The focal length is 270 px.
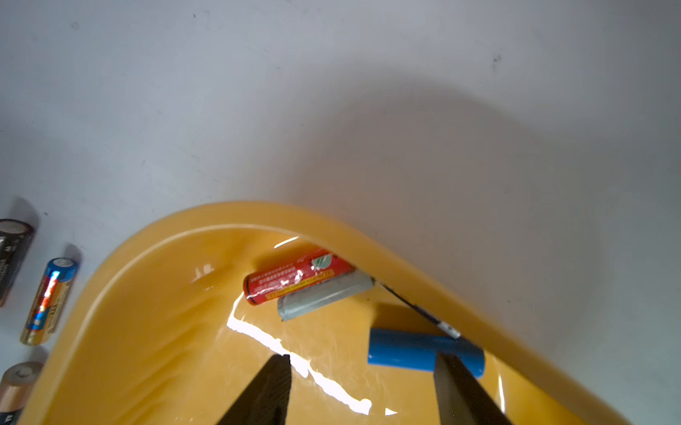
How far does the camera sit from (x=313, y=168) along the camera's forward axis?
0.398ft

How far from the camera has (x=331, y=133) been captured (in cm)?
11.9

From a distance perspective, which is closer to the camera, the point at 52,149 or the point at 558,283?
the point at 558,283

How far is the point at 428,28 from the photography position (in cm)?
10.9

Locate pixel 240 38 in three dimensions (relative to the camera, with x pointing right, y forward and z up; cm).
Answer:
(-4.2, 12.0, 6.9)

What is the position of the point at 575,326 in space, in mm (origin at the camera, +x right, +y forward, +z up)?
(105, 114, -47)

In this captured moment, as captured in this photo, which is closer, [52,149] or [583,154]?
[583,154]

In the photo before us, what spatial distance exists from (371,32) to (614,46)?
0.097 meters

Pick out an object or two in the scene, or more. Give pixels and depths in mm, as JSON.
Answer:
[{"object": "red battery", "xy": [296, 277], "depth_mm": 117}, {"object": "blue battery", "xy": [400, 348], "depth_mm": 115}]

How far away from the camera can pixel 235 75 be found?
0.399 feet

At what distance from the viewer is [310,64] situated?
0.383 feet

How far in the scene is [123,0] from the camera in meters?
0.125

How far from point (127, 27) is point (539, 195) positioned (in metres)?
0.191

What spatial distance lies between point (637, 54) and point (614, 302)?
0.096 m

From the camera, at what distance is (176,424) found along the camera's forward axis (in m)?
0.143

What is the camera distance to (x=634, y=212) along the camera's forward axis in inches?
4.17

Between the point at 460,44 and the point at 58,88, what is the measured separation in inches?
7.04
